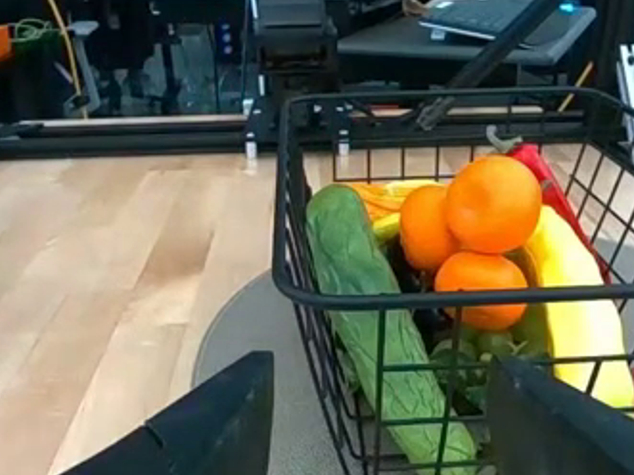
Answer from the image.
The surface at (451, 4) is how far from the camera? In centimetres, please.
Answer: Around 107.2 centimetres.
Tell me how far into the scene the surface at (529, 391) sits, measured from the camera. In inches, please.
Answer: The depth is 3.4 inches.
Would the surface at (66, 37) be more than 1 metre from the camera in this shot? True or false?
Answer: True.
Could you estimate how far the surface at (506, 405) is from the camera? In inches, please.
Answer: Estimated at 3.6 inches.
